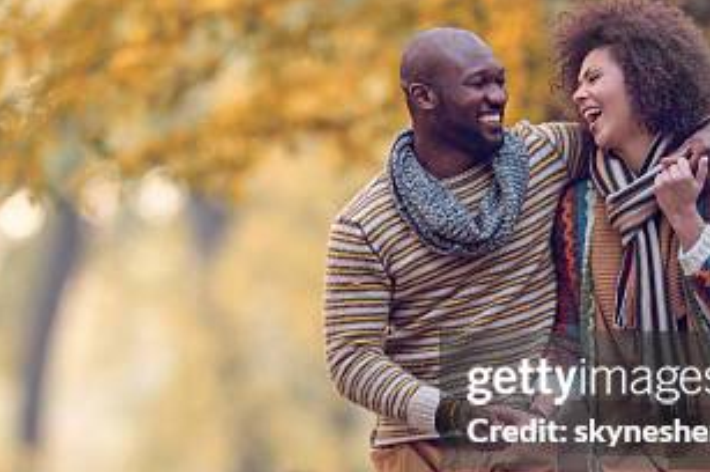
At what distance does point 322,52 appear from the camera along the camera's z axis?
20.8 m

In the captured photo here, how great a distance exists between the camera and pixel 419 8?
20.2 metres

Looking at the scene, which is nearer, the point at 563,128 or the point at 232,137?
the point at 563,128

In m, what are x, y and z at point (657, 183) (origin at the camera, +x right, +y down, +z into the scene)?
(0.74, -0.13, 10.11)

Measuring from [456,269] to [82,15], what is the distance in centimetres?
952

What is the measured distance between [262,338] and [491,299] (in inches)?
1669

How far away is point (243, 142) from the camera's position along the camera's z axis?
21902 millimetres

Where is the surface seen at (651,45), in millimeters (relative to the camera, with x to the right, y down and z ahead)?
(763, -492, 10666)

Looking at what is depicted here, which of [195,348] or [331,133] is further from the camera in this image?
[195,348]

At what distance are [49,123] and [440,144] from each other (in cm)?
917

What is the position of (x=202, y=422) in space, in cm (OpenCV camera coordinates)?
(-198, 241, 5354)

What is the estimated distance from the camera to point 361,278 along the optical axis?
1056 cm

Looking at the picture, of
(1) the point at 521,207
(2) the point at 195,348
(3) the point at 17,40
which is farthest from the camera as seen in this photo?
(2) the point at 195,348

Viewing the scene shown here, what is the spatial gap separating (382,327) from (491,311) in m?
0.28

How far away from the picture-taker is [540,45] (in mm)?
19730

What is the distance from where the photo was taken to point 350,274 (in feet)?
34.7

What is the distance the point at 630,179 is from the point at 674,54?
0.36m

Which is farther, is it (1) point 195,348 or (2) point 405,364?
(1) point 195,348

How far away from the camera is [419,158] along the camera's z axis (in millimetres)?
10800

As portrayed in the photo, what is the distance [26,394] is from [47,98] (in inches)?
1260

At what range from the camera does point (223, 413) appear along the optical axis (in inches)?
2080

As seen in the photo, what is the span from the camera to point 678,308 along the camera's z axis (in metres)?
10.4

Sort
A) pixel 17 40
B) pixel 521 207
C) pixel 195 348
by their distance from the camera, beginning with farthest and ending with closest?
pixel 195 348 → pixel 17 40 → pixel 521 207
